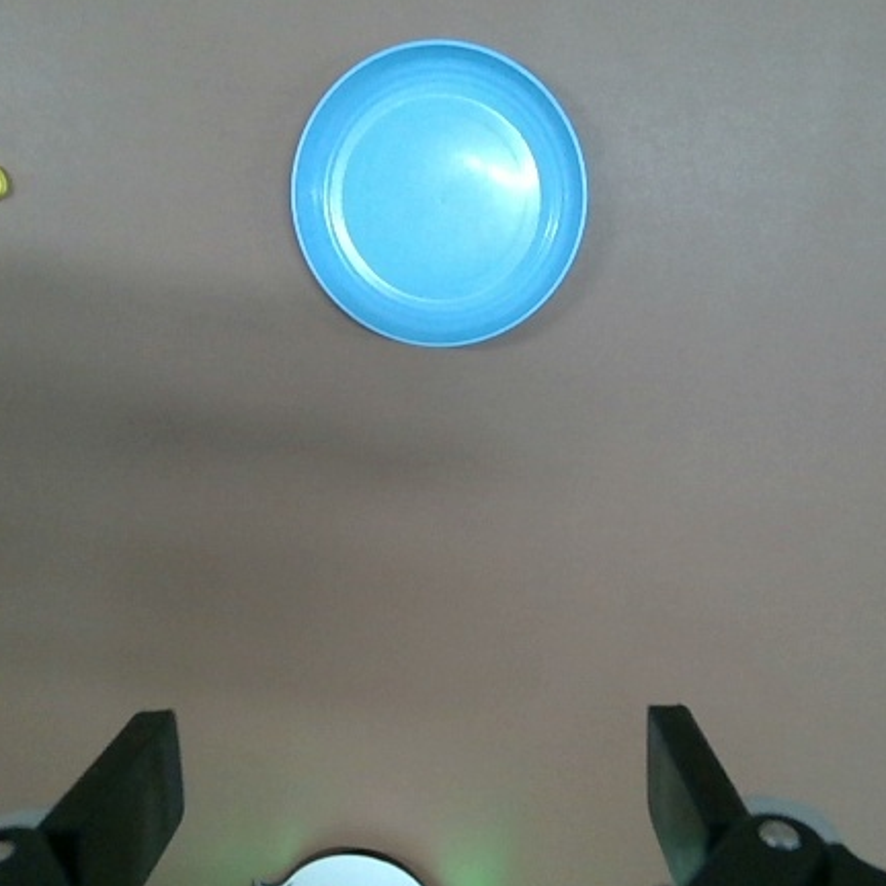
<question>How far in front of the end effector tip, along its axis, is the blue plate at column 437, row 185? No need to be exact. Use a full sentence.</question>
<answer>Only counting the approach direction, the blue plate is forward of the fingertip plane by 40 cm.</answer>
